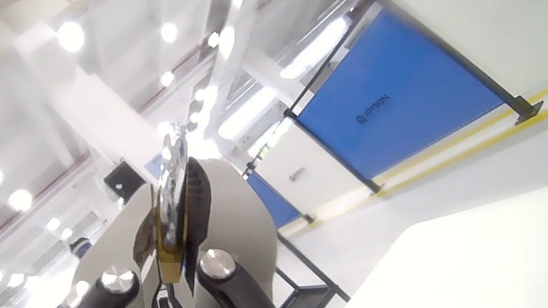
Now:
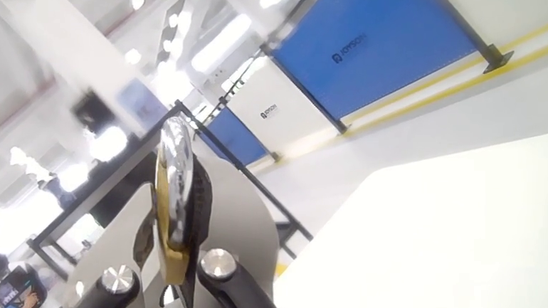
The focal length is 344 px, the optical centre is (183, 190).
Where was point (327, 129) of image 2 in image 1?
[360, 190]
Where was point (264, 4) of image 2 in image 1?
[285, 76]
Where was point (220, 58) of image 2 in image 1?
[247, 126]
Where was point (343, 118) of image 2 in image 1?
[375, 177]
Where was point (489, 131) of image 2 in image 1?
[530, 181]
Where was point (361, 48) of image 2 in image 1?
[385, 108]
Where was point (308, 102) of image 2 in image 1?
[336, 163]
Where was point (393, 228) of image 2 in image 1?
[433, 284]
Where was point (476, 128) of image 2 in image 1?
[516, 179]
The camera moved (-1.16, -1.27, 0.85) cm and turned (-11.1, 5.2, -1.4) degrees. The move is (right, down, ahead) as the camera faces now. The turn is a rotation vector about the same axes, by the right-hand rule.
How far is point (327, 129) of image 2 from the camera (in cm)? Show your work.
Match in image 1: (360, 190)
Lens distortion: small
Without the rotation = (360, 190) rotated by (11.1, -5.2, 1.4) degrees = (326, 128)
Shift in x = 326 - 327 = -1 px, too small to triangulate
Depth by eye: about 341.6 cm
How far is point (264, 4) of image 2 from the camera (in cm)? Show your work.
Match in image 1: (285, 76)
Lens distortion: small
Without the rotation = (285, 76) rotated by (11.1, -5.2, 1.4) degrees = (263, 2)
Shift in y = 2 - 4 = -2 px, too small to triangulate
Depth by eye: about 528.4 cm
